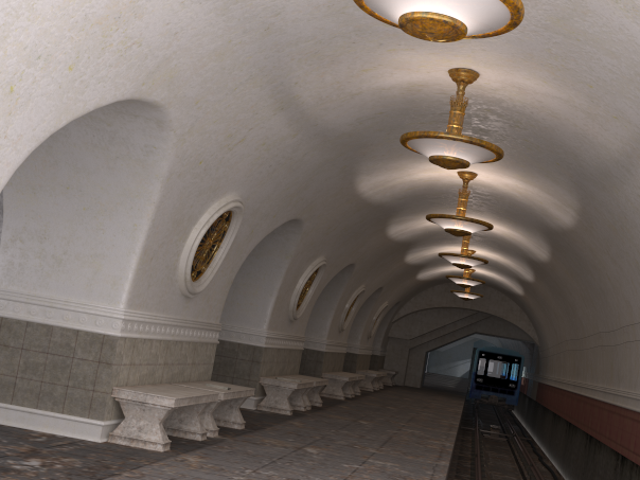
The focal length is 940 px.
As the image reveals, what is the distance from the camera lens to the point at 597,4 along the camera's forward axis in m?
6.47

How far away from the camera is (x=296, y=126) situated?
32.5ft

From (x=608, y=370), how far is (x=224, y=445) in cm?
855

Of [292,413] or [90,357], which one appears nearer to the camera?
[90,357]

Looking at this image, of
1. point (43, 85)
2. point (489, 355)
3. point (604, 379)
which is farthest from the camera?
point (489, 355)

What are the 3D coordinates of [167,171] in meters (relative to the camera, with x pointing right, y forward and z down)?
(-1.34, 8.47, -0.61)

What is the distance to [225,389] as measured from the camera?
10.8m

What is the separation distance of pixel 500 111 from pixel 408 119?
1191 mm

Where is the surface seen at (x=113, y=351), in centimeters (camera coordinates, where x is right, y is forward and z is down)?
(-189, 875, 102)

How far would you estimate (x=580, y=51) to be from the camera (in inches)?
293

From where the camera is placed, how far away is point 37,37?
18.6ft

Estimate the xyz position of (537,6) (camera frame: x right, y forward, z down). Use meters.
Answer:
(1.63, 6.98, -1.74)

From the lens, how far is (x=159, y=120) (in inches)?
310

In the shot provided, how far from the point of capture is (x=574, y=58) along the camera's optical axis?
766 cm

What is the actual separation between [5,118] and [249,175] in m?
4.53

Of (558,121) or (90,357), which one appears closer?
(90,357)

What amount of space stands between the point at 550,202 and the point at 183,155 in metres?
6.79

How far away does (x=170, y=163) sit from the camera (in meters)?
8.41

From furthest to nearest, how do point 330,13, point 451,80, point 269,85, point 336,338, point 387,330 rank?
point 387,330 > point 336,338 > point 451,80 > point 269,85 > point 330,13

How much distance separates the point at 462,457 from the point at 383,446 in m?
10.9

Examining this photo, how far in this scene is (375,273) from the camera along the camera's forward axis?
881 inches

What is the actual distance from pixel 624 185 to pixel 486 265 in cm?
1606

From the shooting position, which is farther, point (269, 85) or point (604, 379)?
point (604, 379)
